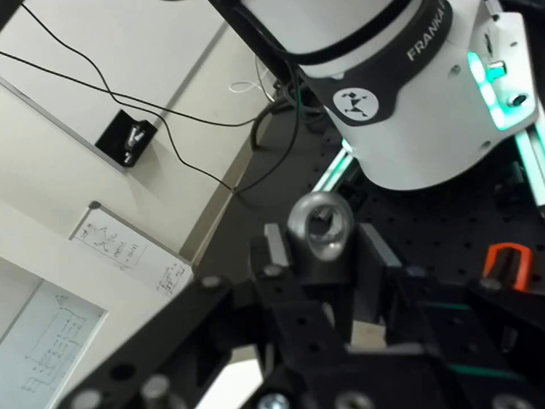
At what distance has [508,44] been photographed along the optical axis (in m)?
0.424

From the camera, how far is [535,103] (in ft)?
1.212

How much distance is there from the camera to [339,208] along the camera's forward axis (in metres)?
0.167

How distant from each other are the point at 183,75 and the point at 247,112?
0.387 meters

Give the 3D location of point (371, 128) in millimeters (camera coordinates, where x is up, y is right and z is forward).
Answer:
(66, 85, 367)

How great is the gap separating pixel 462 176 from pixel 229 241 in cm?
32.2

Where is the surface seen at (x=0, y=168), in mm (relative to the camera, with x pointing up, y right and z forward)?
(122, -932, 1361)

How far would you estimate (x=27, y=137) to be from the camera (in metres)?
1.405

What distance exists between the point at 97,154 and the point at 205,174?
0.497m

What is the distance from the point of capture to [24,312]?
1.464 metres

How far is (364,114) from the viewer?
354 mm

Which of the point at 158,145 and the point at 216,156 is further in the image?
the point at 216,156

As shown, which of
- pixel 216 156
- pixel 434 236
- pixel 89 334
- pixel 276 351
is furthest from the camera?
pixel 216 156

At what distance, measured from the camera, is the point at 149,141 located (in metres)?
1.654

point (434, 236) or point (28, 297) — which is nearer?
point (434, 236)

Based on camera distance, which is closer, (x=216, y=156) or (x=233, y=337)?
(x=233, y=337)

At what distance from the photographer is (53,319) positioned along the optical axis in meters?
1.528

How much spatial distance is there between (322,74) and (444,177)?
0.486 feet

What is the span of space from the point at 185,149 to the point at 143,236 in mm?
424

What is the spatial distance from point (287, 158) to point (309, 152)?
0.042 metres

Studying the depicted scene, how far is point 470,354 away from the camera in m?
0.091

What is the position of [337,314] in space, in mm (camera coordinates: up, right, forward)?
(-43, 25, 163)

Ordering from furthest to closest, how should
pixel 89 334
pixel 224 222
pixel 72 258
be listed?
1. pixel 89 334
2. pixel 72 258
3. pixel 224 222
